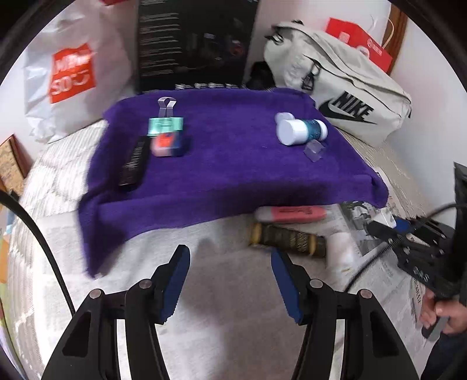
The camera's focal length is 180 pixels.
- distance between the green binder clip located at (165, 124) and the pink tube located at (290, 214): 18cm
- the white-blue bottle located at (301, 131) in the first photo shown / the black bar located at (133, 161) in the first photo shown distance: 21cm
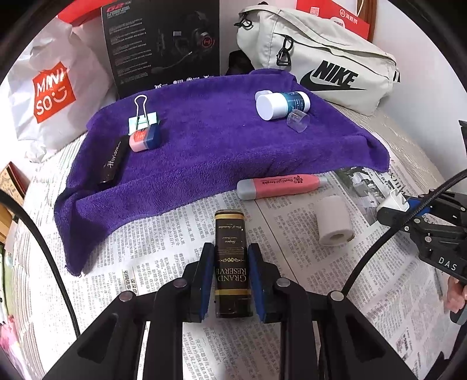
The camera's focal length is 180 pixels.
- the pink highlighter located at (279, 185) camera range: 15cm
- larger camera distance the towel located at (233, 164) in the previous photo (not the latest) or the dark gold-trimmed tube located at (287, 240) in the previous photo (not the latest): The towel
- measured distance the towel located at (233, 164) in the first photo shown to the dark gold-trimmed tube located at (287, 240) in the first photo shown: 10cm
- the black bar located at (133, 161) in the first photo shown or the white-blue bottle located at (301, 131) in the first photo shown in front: The black bar
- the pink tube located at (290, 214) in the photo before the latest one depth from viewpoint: 16cm
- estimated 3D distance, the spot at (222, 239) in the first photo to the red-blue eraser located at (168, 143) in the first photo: 12cm
